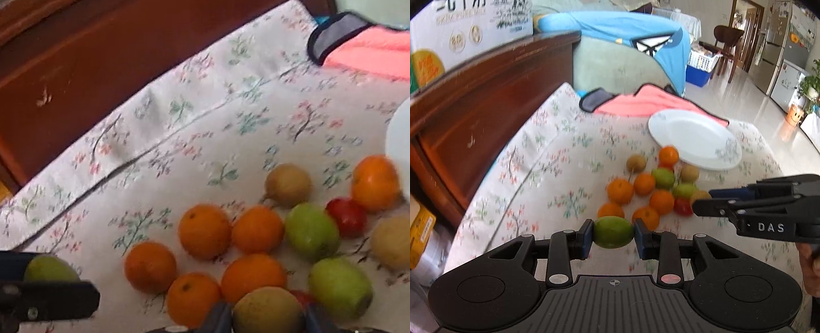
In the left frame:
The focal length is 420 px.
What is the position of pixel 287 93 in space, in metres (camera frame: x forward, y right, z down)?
(0.382, 0.075, -0.068)

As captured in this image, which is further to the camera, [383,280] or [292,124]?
[292,124]

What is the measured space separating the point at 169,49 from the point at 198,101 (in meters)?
0.065

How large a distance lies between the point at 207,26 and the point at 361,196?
11.02 inches

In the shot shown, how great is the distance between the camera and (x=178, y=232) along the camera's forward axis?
278mm

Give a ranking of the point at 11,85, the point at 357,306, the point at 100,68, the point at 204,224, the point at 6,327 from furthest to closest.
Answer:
the point at 100,68, the point at 11,85, the point at 204,224, the point at 357,306, the point at 6,327

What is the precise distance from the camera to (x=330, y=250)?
211 mm

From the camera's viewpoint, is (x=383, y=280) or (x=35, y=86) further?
(x=35, y=86)

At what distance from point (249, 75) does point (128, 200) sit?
0.587 feet

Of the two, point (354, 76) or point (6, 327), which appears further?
point (354, 76)

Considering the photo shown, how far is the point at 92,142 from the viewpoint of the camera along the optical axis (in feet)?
1.215

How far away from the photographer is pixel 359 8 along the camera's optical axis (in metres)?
0.498

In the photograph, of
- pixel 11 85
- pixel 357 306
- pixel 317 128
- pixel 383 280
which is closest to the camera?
pixel 357 306

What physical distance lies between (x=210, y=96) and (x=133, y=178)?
0.116 metres

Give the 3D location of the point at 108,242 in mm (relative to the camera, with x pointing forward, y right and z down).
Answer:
(298, -72, 54)

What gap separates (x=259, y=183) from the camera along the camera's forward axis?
0.948ft

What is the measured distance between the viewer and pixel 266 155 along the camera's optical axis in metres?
0.311

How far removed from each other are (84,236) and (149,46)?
0.643ft

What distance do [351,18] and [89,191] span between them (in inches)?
12.05

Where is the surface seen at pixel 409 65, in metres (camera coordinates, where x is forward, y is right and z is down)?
(0.336, 0.177, -0.094)

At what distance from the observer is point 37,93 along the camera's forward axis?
0.363 metres

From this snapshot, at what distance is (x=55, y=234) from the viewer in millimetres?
333

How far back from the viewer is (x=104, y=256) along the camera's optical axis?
28.8cm
